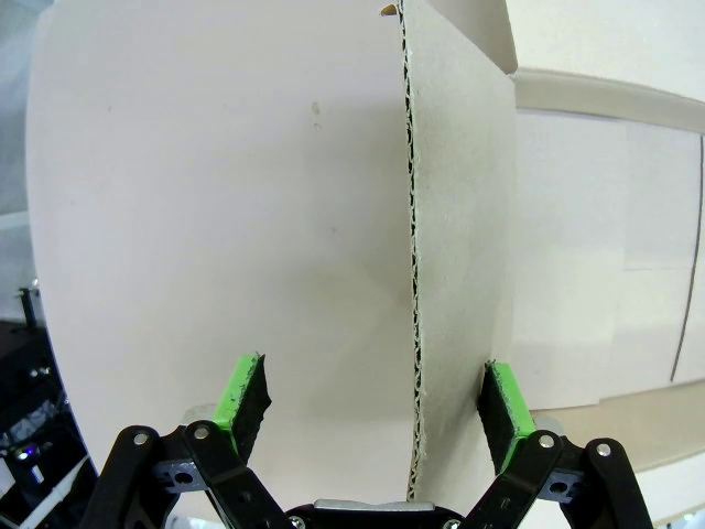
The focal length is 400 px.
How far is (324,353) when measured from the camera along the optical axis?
12.55 inches

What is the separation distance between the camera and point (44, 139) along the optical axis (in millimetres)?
300

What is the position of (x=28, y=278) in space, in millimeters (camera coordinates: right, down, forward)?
(-1433, 32, 1349)

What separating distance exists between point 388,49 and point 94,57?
26.9 cm

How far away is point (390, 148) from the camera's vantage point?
278 millimetres

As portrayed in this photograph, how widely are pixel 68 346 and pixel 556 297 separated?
47.2 centimetres

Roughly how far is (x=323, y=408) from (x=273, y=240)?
0.488ft

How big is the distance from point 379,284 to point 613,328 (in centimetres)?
20.3

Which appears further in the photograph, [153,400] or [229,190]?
[153,400]

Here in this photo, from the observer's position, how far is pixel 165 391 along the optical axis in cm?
34.5

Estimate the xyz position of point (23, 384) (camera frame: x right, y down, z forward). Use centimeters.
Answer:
(-126.1, 43.3, 111.2)

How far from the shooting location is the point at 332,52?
0.265 meters

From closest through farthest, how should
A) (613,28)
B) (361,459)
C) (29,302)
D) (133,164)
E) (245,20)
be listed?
(613,28) → (245,20) → (133,164) → (361,459) → (29,302)

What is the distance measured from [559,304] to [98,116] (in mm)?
424

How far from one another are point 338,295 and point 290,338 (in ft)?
0.181

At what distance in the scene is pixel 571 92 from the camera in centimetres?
18.7

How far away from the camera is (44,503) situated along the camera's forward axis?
103.7 cm

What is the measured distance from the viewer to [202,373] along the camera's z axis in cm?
33.5

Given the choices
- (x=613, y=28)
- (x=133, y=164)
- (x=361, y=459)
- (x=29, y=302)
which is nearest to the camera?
(x=613, y=28)

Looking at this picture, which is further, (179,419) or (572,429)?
(179,419)

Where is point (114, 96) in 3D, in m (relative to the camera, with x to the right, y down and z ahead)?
(-0.211, -0.154, 0.285)

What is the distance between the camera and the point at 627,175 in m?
0.257

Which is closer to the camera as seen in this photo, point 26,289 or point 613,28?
point 613,28
